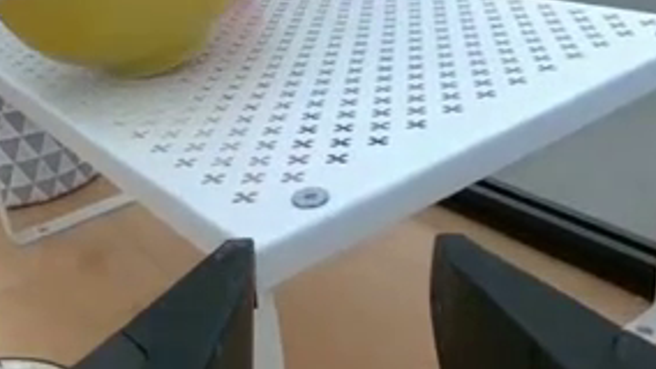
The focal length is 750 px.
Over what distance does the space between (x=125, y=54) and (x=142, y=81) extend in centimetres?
2.5

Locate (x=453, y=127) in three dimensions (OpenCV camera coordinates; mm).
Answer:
(36, -17, 222)

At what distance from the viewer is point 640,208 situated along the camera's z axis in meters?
1.98

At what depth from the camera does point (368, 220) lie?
0.631ft

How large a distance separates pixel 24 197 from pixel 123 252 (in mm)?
105

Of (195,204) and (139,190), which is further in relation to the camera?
(139,190)

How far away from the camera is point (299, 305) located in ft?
1.25

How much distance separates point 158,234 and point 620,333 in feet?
1.32

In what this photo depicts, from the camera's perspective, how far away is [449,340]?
99mm

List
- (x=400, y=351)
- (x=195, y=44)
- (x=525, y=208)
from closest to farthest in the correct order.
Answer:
1. (x=195, y=44)
2. (x=400, y=351)
3. (x=525, y=208)

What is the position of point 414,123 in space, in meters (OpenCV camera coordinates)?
(0.025, -0.019, 0.227)

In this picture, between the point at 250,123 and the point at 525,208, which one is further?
the point at 525,208

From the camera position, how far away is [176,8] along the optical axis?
0.866ft

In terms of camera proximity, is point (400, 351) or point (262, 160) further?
point (400, 351)

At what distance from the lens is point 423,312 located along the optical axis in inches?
14.59

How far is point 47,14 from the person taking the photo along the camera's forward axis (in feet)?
0.84

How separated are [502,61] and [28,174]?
1.130 feet

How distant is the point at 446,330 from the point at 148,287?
32.9cm

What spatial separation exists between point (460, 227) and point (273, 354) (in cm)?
25.7

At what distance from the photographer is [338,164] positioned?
0.683 feet

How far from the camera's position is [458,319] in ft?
0.32

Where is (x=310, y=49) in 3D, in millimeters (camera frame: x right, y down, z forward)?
(-8, -56, 309)

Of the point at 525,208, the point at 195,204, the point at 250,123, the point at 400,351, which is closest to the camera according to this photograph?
the point at 195,204
